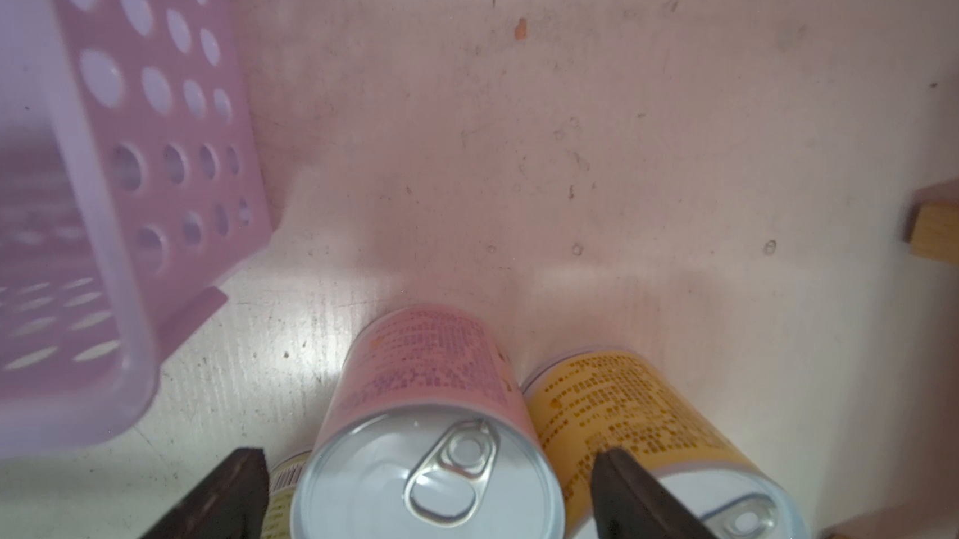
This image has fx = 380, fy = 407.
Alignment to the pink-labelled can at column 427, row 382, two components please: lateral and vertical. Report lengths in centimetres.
left 0.4 cm; up 1.2 cm
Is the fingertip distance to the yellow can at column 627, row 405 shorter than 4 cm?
no
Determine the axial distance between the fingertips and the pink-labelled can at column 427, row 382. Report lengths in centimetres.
1.7 cm
